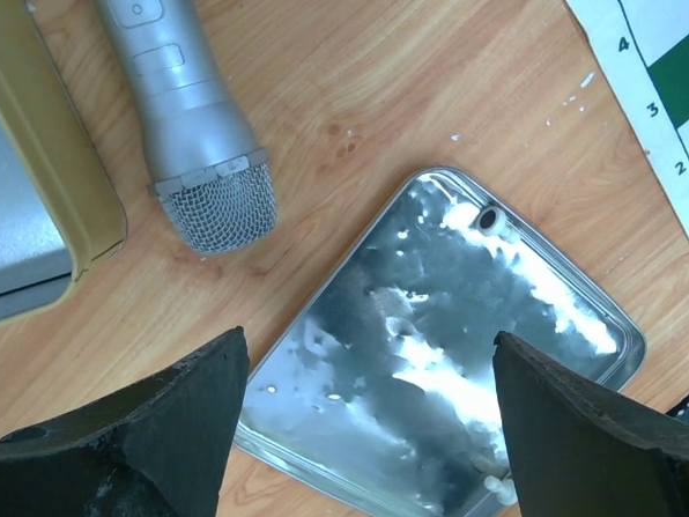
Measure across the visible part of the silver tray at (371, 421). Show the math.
True size ≈ 19.5 cm
Edge pixels: (340, 499), (548, 242)
Apparent size = √((548 - 340)² + (499 - 242)²) = 331 px
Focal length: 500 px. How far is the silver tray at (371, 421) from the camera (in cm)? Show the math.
Depth = focal length × true size / apparent size = 500 × 19.5 / 331 = 29.5 cm
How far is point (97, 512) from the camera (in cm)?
6.8
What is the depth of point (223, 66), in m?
0.213
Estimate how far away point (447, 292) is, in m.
0.267
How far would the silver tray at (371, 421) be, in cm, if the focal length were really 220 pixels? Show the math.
Depth = focal length × true size / apparent size = 220 × 19.5 / 331 = 13.0 cm
